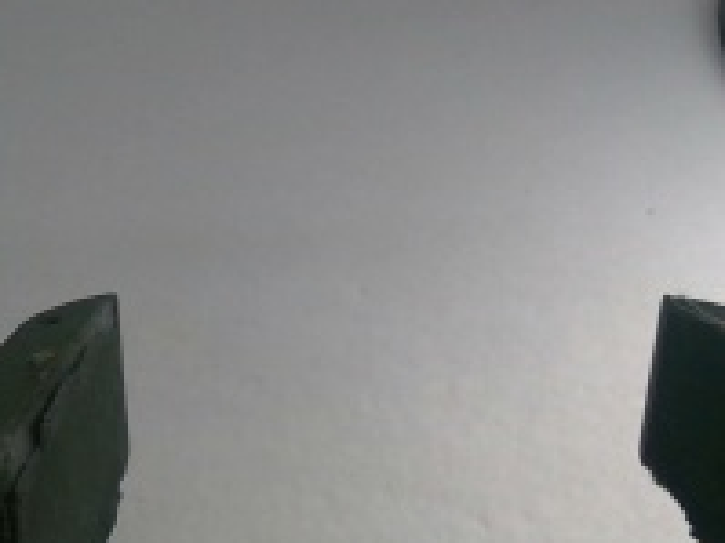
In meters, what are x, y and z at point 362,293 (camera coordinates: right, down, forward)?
(0.000, 0.005, 0.169)

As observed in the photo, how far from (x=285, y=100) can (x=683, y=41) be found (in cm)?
11.4

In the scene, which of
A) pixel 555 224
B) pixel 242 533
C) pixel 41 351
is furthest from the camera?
pixel 555 224

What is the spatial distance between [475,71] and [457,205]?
0.161 feet

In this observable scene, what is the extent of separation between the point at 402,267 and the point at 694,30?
124 mm

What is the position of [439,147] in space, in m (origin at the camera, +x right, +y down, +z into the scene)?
(0.018, -0.030, 0.198)

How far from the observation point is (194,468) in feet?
0.464

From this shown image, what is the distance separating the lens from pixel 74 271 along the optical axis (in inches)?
6.54

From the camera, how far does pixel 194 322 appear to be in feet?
0.528

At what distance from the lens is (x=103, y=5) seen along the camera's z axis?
0.730ft

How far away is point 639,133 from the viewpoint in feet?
0.680

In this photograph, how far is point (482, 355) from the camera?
16.2 cm

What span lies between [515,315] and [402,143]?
0.055 m

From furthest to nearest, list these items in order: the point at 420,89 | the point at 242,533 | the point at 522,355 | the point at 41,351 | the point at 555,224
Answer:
1. the point at 420,89
2. the point at 555,224
3. the point at 522,355
4. the point at 242,533
5. the point at 41,351

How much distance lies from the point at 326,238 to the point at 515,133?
0.060 meters

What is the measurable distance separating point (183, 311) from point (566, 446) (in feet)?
0.264

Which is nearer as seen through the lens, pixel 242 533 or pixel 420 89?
pixel 242 533

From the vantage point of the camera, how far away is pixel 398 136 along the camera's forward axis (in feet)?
0.654

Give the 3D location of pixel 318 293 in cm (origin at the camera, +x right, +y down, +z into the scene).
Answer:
(-1.0, 0.5, 16.8)

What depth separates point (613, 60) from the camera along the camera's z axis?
22.4 centimetres

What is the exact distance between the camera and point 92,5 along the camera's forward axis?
22.2cm

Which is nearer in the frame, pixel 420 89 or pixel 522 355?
pixel 522 355

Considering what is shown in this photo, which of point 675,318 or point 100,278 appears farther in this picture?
point 100,278
